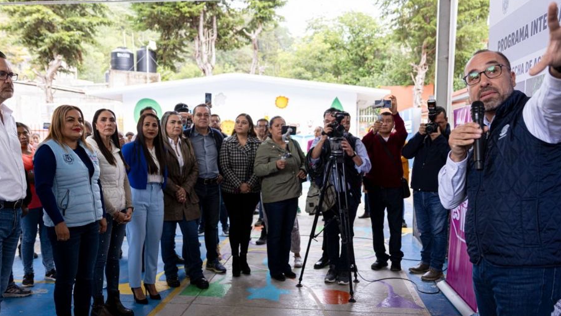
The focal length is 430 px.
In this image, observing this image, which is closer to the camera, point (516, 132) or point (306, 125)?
point (516, 132)

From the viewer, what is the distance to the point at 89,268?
3253mm

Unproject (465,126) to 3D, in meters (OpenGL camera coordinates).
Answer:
(0.79, 0.13, -1.83)

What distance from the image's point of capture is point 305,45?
40503 mm

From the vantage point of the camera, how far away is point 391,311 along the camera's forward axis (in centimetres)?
397

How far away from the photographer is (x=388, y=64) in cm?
3164

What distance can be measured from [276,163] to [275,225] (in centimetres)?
69

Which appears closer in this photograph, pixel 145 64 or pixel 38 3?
pixel 38 3

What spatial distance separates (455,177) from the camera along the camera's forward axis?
2.03 metres

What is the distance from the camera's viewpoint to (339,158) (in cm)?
434

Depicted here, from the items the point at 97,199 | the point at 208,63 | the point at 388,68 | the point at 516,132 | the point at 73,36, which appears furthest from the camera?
the point at 388,68

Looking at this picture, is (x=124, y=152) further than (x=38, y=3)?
No

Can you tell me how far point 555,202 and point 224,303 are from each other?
3.19 meters

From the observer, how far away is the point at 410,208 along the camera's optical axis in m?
9.43

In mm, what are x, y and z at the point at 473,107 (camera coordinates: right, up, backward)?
(836, 218, -1866)

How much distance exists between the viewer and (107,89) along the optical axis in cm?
1613

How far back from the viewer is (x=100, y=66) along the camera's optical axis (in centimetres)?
5492

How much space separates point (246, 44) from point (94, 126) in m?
24.4

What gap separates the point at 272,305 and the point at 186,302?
84 cm

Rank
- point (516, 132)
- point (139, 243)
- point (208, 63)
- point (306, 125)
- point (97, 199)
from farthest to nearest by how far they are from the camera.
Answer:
point (208, 63) → point (306, 125) → point (139, 243) → point (97, 199) → point (516, 132)

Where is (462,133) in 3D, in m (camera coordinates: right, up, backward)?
(0.77, 0.10, -1.83)

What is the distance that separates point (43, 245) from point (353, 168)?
3609 mm

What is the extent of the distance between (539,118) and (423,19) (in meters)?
24.5
